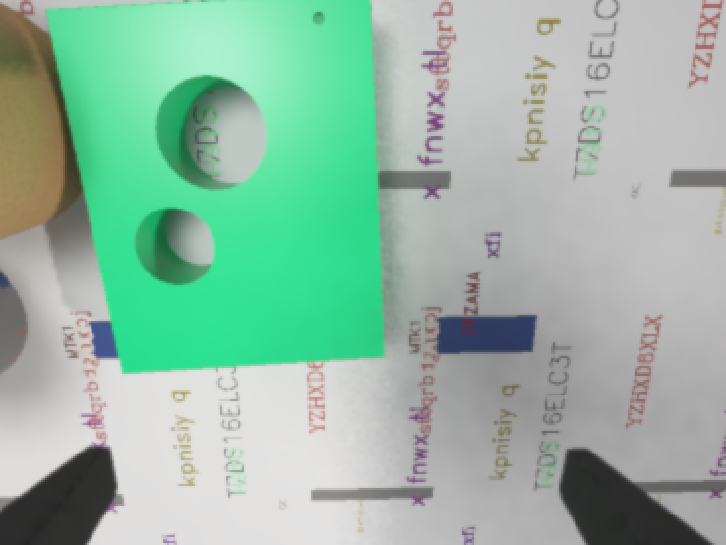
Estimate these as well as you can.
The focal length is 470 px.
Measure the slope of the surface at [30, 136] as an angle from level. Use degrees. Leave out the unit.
89
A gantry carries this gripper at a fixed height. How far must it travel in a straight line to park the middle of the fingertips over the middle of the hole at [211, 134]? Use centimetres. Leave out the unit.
7
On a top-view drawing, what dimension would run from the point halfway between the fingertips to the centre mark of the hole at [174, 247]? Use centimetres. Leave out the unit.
7
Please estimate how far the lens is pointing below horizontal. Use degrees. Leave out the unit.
75
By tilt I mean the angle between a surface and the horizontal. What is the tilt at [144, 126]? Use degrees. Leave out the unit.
1
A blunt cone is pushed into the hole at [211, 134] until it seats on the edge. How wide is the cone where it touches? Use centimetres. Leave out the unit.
4
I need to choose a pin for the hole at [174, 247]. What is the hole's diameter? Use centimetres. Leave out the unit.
3
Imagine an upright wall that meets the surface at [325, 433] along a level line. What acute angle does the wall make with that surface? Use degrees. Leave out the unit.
90
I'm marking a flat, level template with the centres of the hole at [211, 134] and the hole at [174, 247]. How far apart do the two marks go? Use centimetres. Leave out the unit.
5
